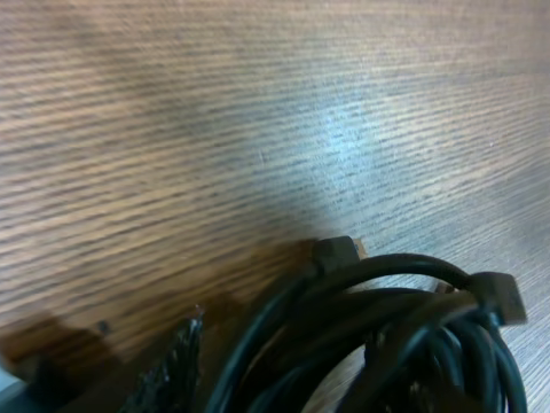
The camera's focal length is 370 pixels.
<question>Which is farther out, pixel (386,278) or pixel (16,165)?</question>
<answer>pixel (386,278)</answer>
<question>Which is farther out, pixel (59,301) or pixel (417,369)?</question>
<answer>pixel (59,301)</answer>
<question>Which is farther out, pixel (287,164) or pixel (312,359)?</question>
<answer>pixel (287,164)</answer>
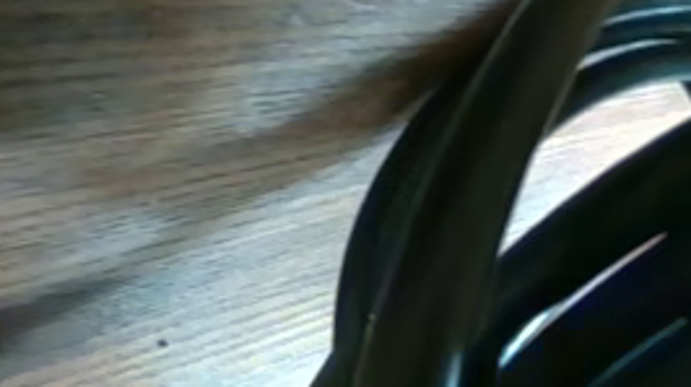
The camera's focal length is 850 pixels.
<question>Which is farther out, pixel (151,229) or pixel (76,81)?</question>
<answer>pixel (151,229)</answer>
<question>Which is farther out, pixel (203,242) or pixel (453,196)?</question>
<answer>pixel (203,242)</answer>
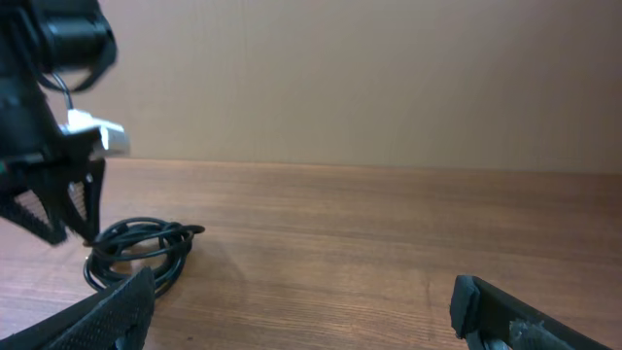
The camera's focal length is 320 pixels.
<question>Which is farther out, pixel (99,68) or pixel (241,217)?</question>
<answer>pixel (241,217)</answer>
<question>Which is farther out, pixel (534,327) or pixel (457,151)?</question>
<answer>pixel (457,151)</answer>
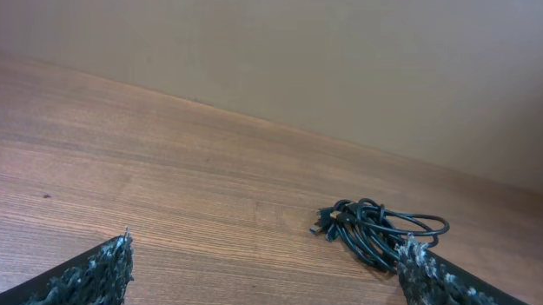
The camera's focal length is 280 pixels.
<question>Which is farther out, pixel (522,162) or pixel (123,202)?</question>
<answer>pixel (522,162)</answer>
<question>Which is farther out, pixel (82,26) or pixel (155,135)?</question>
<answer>pixel (82,26)</answer>
